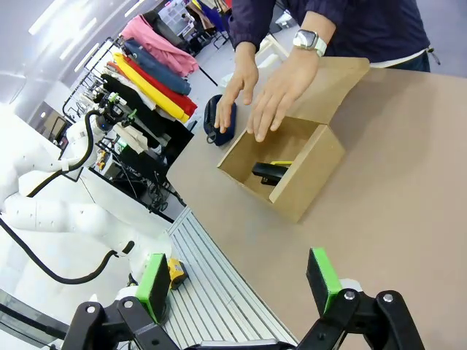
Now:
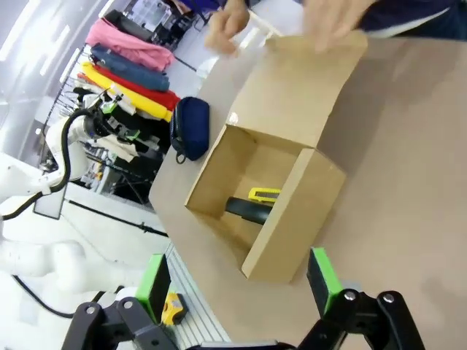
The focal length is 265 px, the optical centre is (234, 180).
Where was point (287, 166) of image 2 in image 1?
[301, 147]
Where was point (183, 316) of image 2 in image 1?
[182, 282]
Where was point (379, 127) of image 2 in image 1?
[370, 123]
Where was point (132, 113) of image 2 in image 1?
[152, 108]
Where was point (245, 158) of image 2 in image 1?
[268, 141]
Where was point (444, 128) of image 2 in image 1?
[413, 124]
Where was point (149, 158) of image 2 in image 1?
[152, 158]
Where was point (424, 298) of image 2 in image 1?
[397, 223]
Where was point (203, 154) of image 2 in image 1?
[227, 141]
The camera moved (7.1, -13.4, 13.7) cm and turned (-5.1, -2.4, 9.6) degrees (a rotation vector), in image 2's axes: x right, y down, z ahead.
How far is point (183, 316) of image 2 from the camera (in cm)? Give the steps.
Same point in image 1: (182, 282)
Lens distortion: too large to triangulate
Depth ≈ 74.6 cm
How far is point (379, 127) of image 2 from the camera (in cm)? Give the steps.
Same point in image 1: (370, 123)
Lens distortion: too large to triangulate
Depth ≈ 33.2 cm
